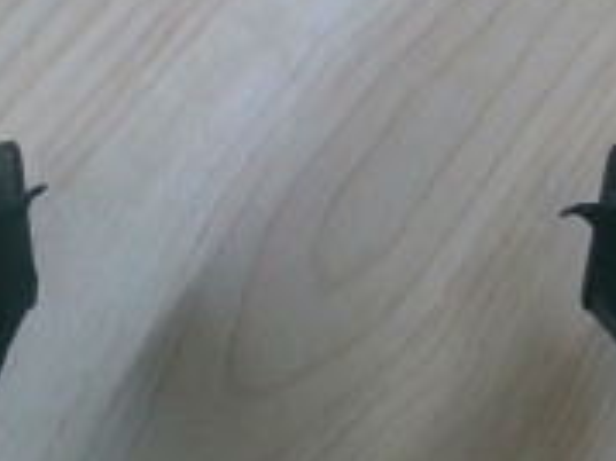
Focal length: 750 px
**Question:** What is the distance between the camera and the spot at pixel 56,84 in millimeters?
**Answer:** By my estimate, the spot at pixel 56,84 is 138 mm from the camera.

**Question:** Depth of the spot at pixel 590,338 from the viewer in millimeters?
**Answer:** The range from the camera to the spot at pixel 590,338 is 120 mm.

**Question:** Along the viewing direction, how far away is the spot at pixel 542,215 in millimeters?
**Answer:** In camera coordinates, the spot at pixel 542,215 has a depth of 126 mm.

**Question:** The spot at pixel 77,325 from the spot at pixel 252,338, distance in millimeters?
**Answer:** The straight-line distance between the spot at pixel 77,325 and the spot at pixel 252,338 is 30 mm.

